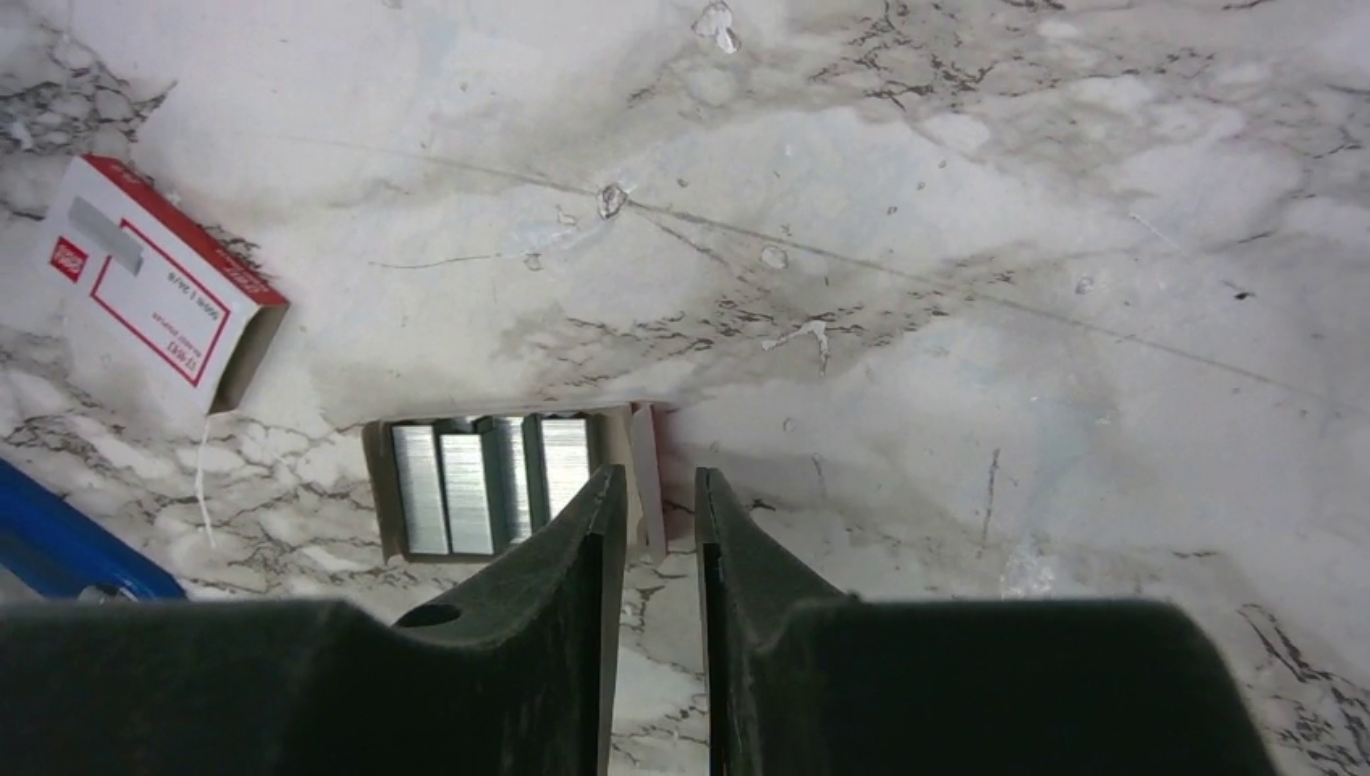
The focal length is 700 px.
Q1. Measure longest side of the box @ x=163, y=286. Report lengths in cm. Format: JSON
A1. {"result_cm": 7.0}

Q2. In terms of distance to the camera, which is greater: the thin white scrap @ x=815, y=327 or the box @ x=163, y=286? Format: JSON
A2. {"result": "box"}

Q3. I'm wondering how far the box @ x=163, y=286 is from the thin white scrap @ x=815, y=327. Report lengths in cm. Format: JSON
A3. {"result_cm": 17.5}

